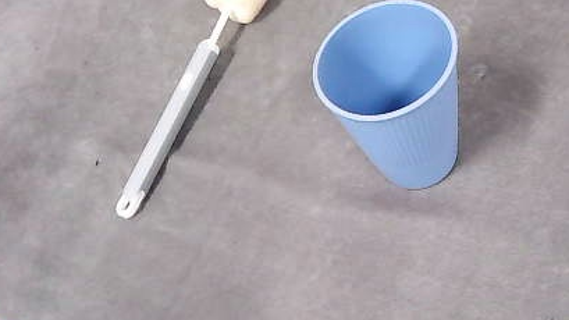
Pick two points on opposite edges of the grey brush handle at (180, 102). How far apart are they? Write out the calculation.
Real size ≈ 16.6 cm
Opposite edges: (122, 215), (212, 41)
Size in the image = √((212 − 122)² + (215 − 41)²) = 196 px
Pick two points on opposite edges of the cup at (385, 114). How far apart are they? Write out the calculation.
Real size ≈ 11.1 cm
Opposite edges: (385, 2), (385, 177)
Size in the image = 177 − 2 = 175 px
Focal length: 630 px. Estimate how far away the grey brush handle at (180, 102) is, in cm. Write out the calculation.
Distance = focal length × real size / size in the image = 630 × 16.6 / 196 = 53.4 cm
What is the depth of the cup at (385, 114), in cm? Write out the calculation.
Distance = focal length × real size / size in the image = 630 × 11.1 / 175 = 40.0 cm
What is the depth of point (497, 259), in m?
0.399
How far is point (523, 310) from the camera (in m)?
0.381
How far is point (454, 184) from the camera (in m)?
0.429
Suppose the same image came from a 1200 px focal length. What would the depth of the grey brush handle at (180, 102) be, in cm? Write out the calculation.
Distance = focal length × real size / size in the image = 1200 × 16.6 / 196 = 101.6 cm
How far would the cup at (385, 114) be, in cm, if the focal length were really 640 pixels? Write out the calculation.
Distance = focal length × real size / size in the image = 640 × 11.1 / 175 = 40.6 cm
